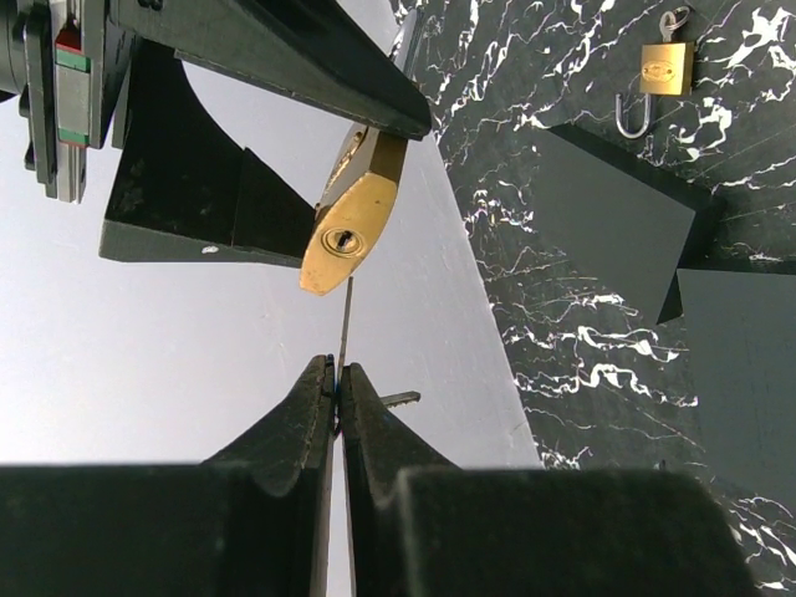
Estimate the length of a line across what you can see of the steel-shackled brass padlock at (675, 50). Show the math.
Real size ≈ 3.2 cm
Endpoints: (643, 48), (694, 52)
Size in the image = √((694 − 643)² + (52 − 48)²) = 51 px
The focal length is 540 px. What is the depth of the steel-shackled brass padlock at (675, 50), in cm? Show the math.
Depth = focal length × real size / size in the image = 540 × 3.2 / 51 = 33.9 cm
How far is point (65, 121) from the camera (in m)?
0.14
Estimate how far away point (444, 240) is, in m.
0.72
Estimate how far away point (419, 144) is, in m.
0.72
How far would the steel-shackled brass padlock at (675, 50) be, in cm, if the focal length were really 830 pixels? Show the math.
Depth = focal length × real size / size in the image = 830 × 3.2 / 51 = 52.1 cm
